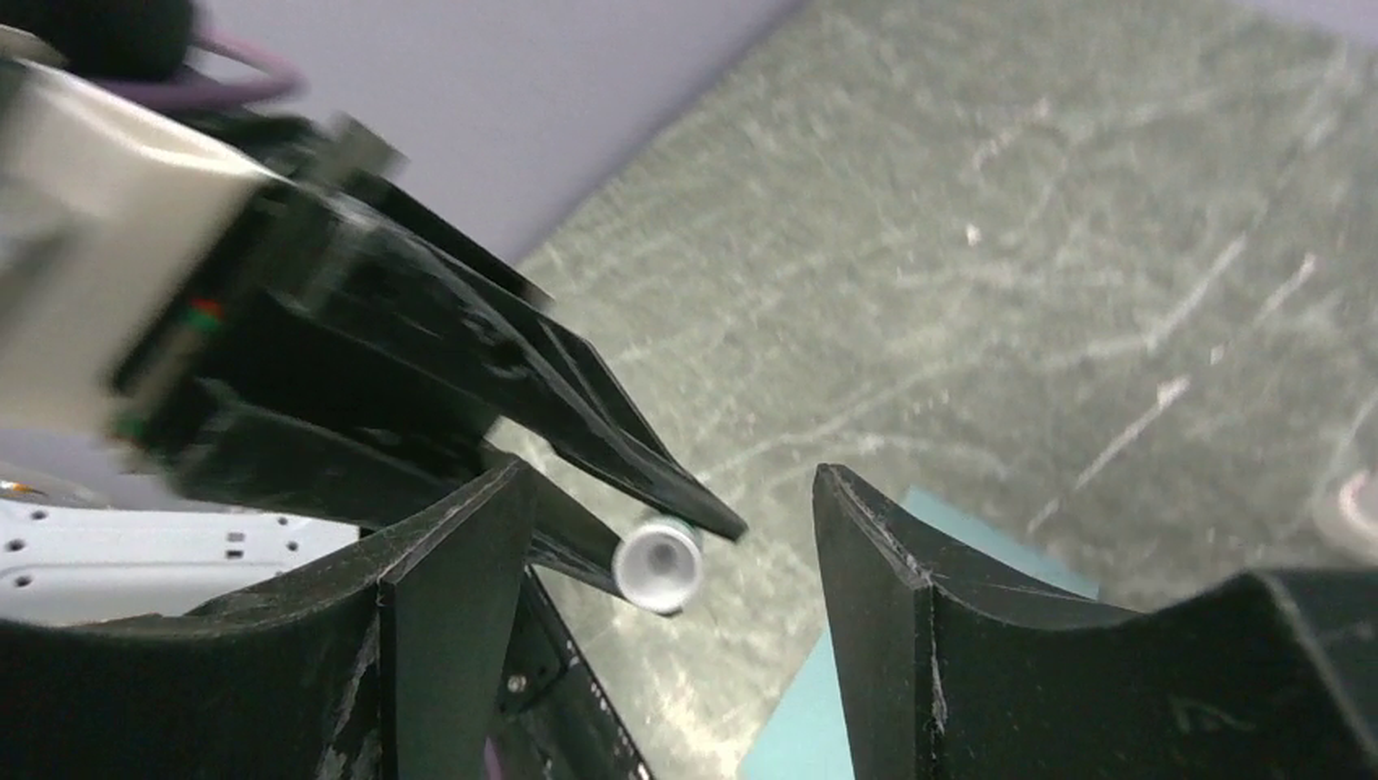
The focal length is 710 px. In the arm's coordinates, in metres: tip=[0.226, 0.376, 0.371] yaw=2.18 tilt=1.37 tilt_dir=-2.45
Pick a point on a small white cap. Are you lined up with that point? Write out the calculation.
Small white cap: at (657, 559)
Going straight down, the gripper lands at: (915, 658)
Gap right in the image ≈ -0.014 m
Gap up in the image ≈ -0.012 m (measured in the arm's xy plane; from this camera angle, the point appears above the landing spot)
Image right, in the arm's axes = (cos(yaw), sin(yaw)) = (cos(2.18), sin(2.18)) = (-0.572, 0.820)
Image up, in the arm's axes = (-sin(yaw), cos(yaw)) = (-0.820, -0.572)
Move = gap right × image right + gap up × image up = -0.014 × (-0.572, 0.820) + (-0.012) × (-0.820, -0.572) = (0.018, -0.005) m
Target = tip + move = (0.226, 0.376) + (0.018, -0.005) = (0.244, 0.371) m
Length of the move = √(0.018² + (-0.005)²) = 0.019 m
Lined up (within 0.02 m)? 0.019 < 0.02, so yes
